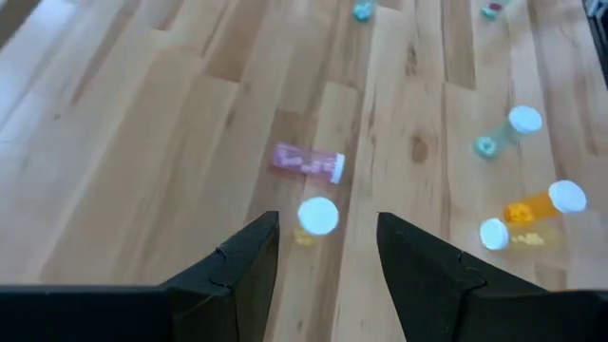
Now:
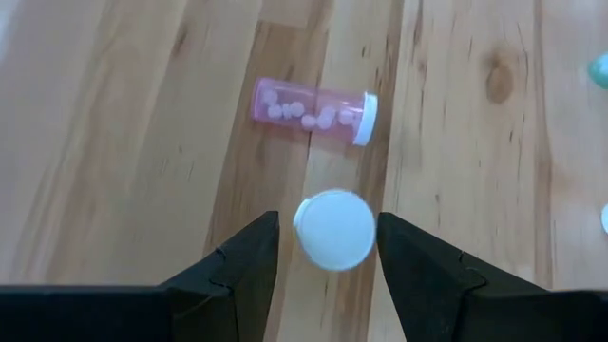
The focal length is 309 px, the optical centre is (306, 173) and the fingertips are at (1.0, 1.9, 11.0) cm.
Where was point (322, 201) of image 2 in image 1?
[314, 203]
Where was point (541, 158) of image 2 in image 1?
[445, 196]
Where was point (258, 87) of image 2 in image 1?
[276, 147]
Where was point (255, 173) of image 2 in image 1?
[272, 197]
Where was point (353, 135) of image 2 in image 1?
[331, 177]
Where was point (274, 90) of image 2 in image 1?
[285, 149]
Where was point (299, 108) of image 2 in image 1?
[300, 160]
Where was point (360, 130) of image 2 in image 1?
[334, 174]
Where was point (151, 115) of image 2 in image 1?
[211, 160]
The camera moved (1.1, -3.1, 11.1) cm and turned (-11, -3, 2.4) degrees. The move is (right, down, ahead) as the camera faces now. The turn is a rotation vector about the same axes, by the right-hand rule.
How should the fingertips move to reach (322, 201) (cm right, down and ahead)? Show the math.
In image 1: (314, 203)
Lens distortion: small
With the camera's turn undone = (314, 203) rotated by (11, 3, -2.4) degrees = (330, 143)
Disparity in y = 143 - 201 = -58 px
Pixels from centre = 143 - 173 = -30 px
Depth = (focal length · move down - pixels from centre · move ahead) / disparity = (309 · (-3.1) - (-30) · 11.1) / (-58) = (-957.9 - (-333)) / (-58) = -624.9 / (-58) = 10.8 cm
Right of the camera = (x - centre x) · depth / focal length = (322 - 306) · 10.8 / 309 = 0.6 cm
Down from the camera = (y - centre y) · depth / focal length = (201 - 173) · 10.8 / 309 = 1.0 cm
Offset = (right, down, depth) - fingertips = (0.6, 1.0, 10.8) - (1.0, 1.9, 11.0) = (-0.4, -0.9, -0.2) cm
Between the fingers? yes
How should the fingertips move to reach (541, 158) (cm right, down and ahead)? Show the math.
In image 1: (445, 196)
Lens distortion: small
With the camera's turn undone = (445, 196) rotated by (11, 3, -2.4) degrees = (466, 130)
Disparity in x = 466 - 541 = -75 px
Pixels from centre = 466 - 306 = 160 px
Depth = (focal length · move right - pixels from centre · move ahead) / disparity = (309 · 1.1 - 160 · 11.1) / (-75) = (339.9 - 1776) / (-75) = -1436.1 / (-75) = 19.1 cm
Right of the camera ≈ 14.8 cm
Down from the camera ≈ -1.0 cm
Offset = (right, down, depth) - fingertips = (14.8, -1.0, 19.1) - (1.0, 1.9, 11.0) = (13.8, -2.9, 8.1) cm
Between the fingers? no
